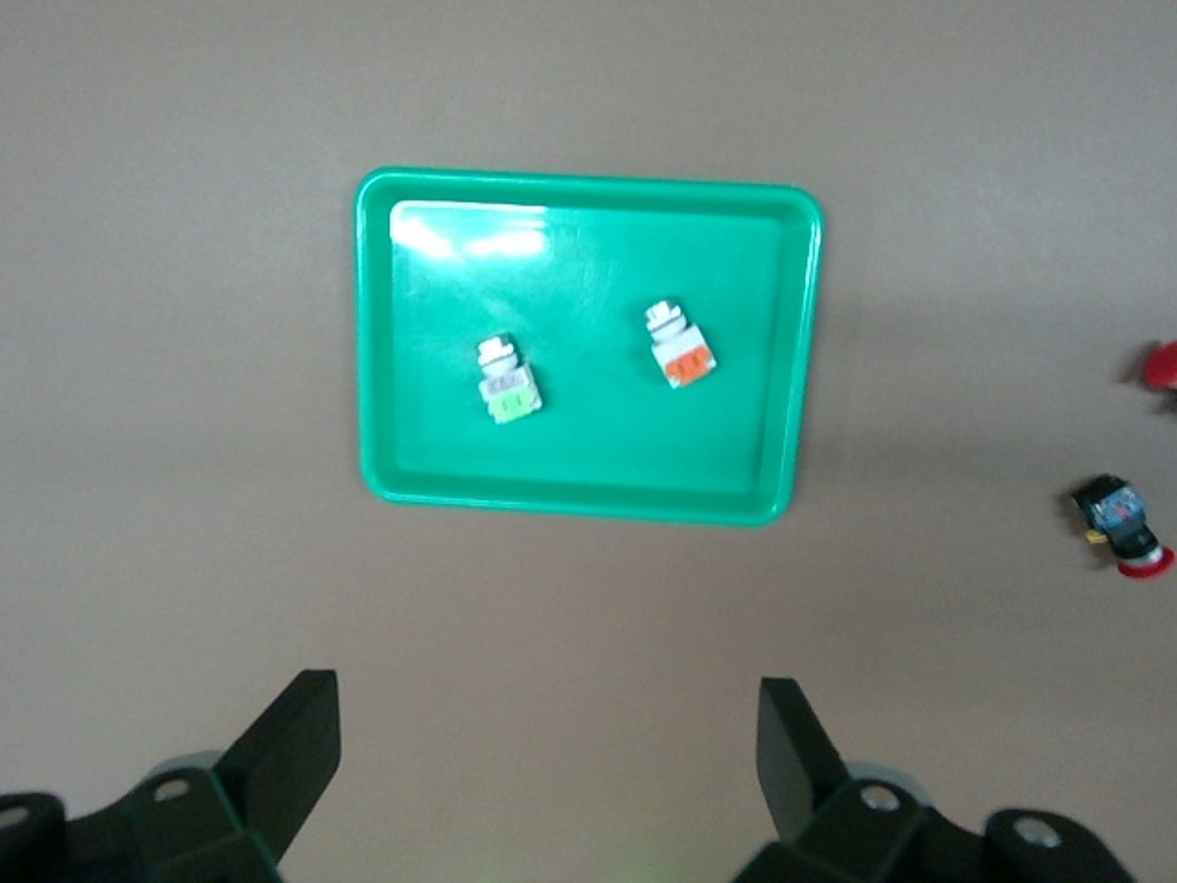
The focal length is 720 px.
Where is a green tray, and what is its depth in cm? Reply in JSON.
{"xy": [554, 262], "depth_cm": 53.8}
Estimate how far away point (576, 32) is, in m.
0.498
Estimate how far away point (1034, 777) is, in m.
0.637
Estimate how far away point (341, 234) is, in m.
0.540
